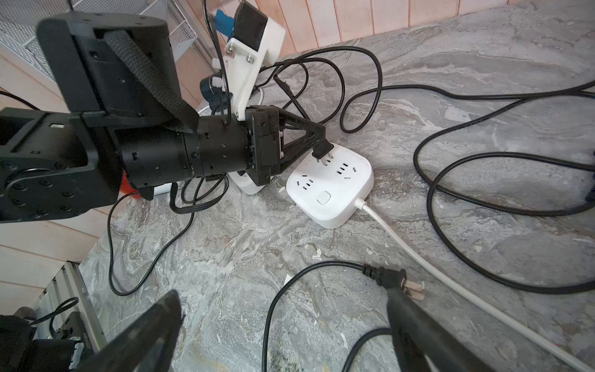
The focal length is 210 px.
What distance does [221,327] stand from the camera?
27.3cm

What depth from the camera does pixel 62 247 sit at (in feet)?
1.850

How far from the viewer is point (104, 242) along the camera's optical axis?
0.531m

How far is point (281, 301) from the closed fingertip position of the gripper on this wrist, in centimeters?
18.0

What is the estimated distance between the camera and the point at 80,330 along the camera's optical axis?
37.9 cm

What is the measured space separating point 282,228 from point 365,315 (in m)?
0.143

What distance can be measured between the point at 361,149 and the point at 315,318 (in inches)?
8.63

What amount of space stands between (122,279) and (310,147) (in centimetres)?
45.4

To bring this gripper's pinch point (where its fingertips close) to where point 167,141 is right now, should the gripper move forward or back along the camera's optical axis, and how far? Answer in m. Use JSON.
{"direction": "forward", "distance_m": 0.082}

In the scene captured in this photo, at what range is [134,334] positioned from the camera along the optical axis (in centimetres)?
6.4

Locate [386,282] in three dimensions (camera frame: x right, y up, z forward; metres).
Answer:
(0.098, -0.089, 0.199)

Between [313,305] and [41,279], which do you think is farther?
[41,279]

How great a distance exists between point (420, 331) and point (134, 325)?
0.328 ft

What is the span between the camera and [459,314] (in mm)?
180

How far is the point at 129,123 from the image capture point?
0.155 meters

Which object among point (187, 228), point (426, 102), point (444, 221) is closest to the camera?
point (444, 221)

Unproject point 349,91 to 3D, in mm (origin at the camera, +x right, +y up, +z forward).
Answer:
(121, 161, 391)

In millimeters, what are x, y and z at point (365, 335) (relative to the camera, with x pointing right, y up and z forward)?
(76, -135, 197)

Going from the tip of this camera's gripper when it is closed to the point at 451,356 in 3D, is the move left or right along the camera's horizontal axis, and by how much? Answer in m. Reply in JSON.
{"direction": "right", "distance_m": 0.050}

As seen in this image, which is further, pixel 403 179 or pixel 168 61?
pixel 403 179

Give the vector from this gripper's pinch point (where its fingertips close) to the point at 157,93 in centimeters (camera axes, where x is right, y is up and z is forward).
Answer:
(-8.9, 10.8, 4.9)

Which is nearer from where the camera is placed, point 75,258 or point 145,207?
point 145,207

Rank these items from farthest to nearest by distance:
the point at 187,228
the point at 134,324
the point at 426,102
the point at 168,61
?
the point at 187,228
the point at 426,102
the point at 168,61
the point at 134,324

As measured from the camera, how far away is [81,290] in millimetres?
471

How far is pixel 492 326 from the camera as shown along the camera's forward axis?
0.168 metres

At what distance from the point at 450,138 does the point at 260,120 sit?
0.792 ft

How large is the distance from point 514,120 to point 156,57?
36.1 cm
